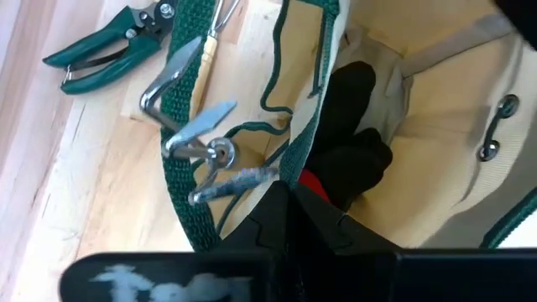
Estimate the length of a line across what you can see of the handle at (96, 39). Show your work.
Real span ≈ 8.5 cm
Endpoints: (54, 66), (132, 17)
Span in pixels = √((132 − 54)² + (66 − 17)²) = 92 px
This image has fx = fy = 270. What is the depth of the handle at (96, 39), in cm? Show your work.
Depth = focal length × real span ÷ span in pixels = 270 × 8.5 ÷ 92 = 24.9 cm
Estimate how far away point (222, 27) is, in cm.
25.5
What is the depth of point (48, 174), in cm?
25.2
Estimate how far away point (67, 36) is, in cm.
25.7
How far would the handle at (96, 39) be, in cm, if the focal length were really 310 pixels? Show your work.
Depth = focal length × real span ÷ span in pixels = 310 × 8.5 ÷ 92 = 28.6 cm
